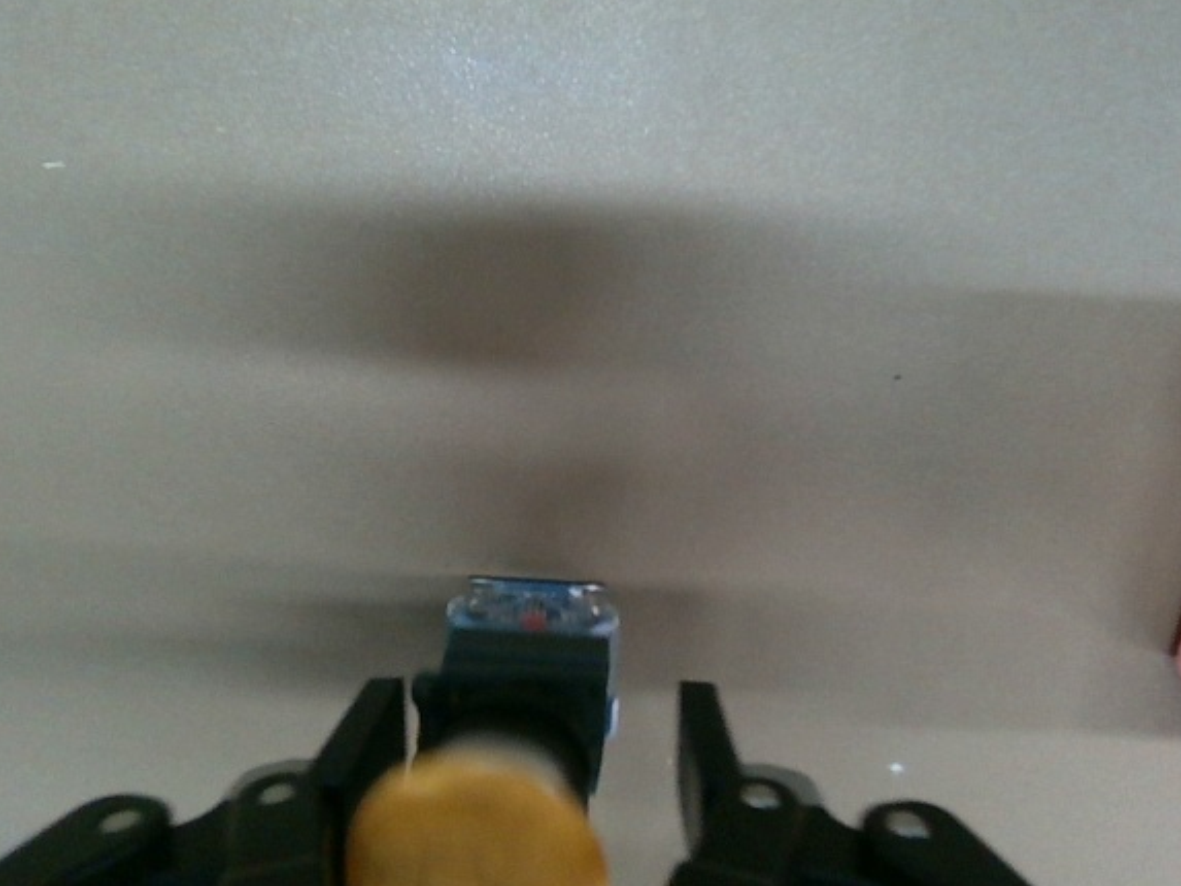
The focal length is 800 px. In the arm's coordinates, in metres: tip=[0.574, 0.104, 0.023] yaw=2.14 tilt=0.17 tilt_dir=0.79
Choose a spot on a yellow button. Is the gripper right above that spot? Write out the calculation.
Yellow button: pixel (481, 845)
Where the gripper would land: (548, 651)
Offset right in the image ≈ -0.007 m
Offset up in the image ≈ 0.014 m (as if seen from straight overhead; perspective puts the point's pixel below the landing spot)
Image right, in the arm's axes = (cos(yaw), sin(yaw)) = (cos(2.14), sin(2.14)) = (-0.539, 0.842)
Image up, in the arm's axes = (-sin(yaw), cos(yaw)) = (-0.842, -0.539)
Move = offset right × image right + offset up × image up = -0.007 × (-0.539, 0.842) + 0.014 × (-0.842, -0.539) = (-0.008, -0.013) m
Goal = tip + move = (0.574, 0.104) + (-0.008, -0.013) = (0.566, 0.091) m
Length of the move = √((-0.008)² + (-0.013)²) = 0.015 m
Lined up (within 0.02 m)? 0.015 < 0.02, so yes
